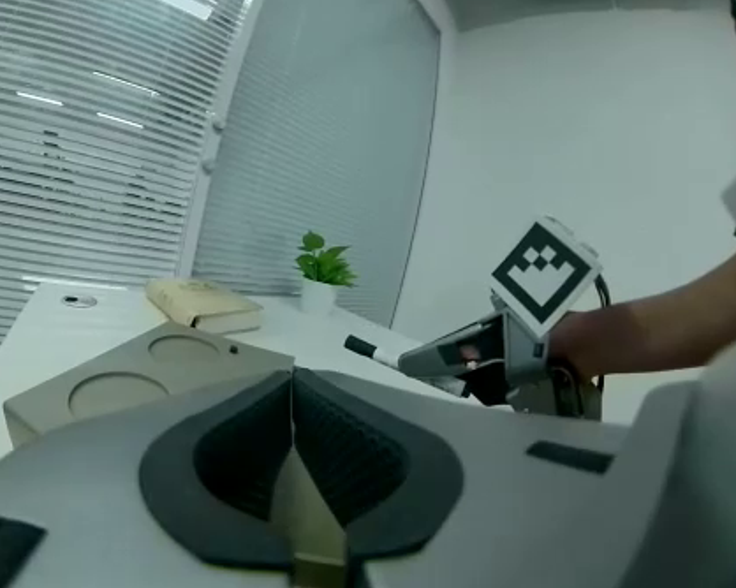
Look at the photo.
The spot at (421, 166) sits 127.6 centimeters from the camera.
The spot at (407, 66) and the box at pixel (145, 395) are 147.1 centimeters apart.
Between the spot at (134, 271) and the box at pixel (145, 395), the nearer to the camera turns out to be the box at pixel (145, 395).
